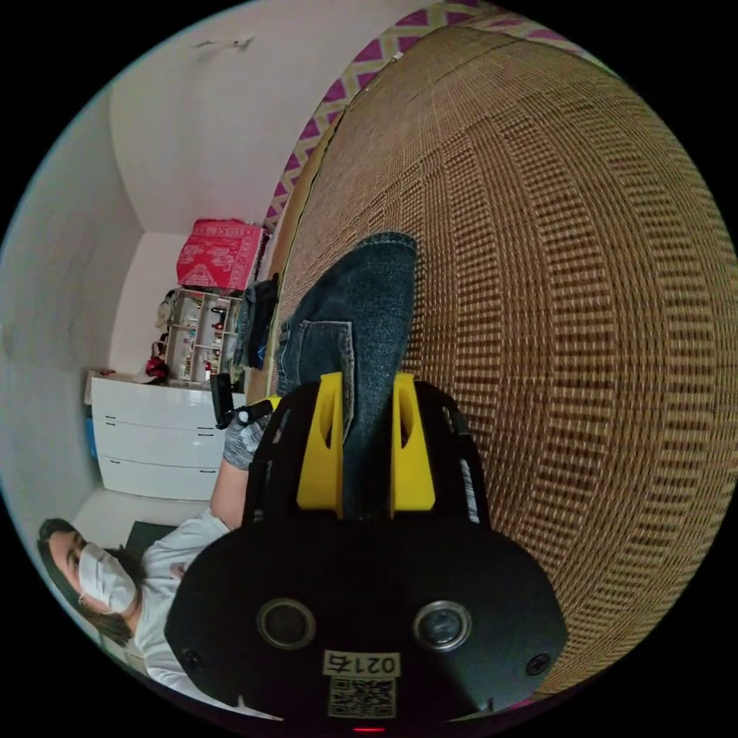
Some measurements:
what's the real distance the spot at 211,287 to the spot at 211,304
0.42m
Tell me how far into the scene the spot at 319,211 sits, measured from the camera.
0.64m
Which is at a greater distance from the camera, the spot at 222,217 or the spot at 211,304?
the spot at 211,304
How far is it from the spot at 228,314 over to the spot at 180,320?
0.83m
